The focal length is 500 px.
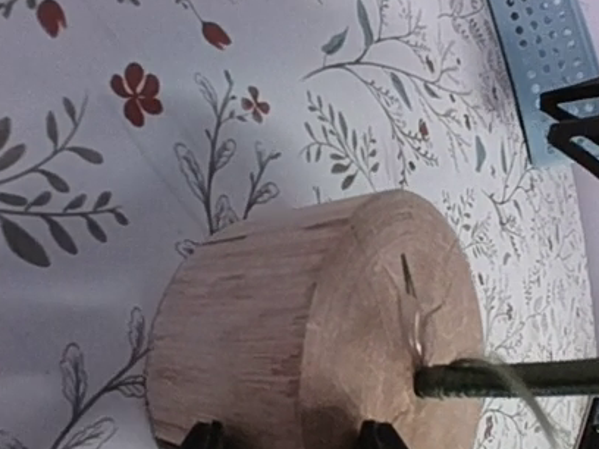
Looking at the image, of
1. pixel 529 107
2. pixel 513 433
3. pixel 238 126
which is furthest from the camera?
pixel 529 107

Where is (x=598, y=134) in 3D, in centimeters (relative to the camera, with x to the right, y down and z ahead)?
(21.3, -6.1, 30.9)

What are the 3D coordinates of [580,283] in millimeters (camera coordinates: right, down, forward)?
(380, 85, 604)

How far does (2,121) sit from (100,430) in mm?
74

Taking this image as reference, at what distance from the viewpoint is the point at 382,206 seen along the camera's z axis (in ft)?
0.365

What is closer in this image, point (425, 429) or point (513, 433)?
point (425, 429)

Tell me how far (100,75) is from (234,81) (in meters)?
0.049

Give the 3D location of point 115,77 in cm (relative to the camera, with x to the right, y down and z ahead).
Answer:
(-4.8, -3.8, 12.0)

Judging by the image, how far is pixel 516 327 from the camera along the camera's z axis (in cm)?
34.2

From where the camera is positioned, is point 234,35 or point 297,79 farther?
point 297,79

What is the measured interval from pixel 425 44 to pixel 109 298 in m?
0.246

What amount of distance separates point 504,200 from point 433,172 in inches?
4.95

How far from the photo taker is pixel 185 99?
0.138 metres

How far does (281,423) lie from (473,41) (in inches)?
14.41

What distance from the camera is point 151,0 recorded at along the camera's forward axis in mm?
131

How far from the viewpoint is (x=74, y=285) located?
10.5cm

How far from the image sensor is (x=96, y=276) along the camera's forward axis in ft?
0.361

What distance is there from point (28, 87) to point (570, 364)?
13.3cm

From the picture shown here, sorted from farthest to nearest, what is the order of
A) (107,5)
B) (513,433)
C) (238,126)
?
1. (513,433)
2. (238,126)
3. (107,5)

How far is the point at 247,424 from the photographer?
9.0cm

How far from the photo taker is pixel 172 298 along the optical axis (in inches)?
4.68

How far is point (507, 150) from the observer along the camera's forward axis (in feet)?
1.268

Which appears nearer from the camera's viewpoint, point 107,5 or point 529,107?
point 107,5
